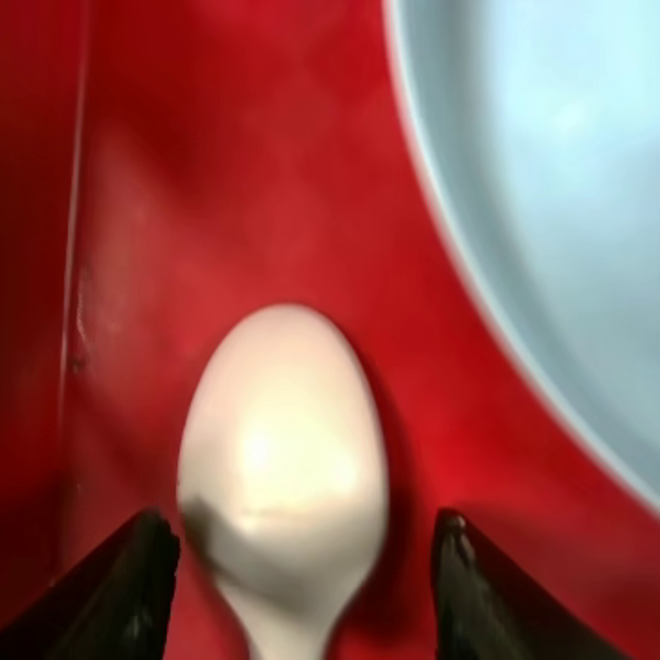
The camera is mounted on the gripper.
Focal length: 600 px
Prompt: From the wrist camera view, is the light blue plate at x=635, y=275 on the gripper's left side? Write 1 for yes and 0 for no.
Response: 0

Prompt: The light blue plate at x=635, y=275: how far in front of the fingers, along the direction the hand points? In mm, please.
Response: I'd say 11 mm.

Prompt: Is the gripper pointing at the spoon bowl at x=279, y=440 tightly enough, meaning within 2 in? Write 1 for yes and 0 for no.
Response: 1

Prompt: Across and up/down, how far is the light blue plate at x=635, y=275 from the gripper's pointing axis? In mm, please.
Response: Shift 50 mm to the right and 41 mm up.

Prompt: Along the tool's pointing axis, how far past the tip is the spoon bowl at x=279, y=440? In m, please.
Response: 0.006 m.

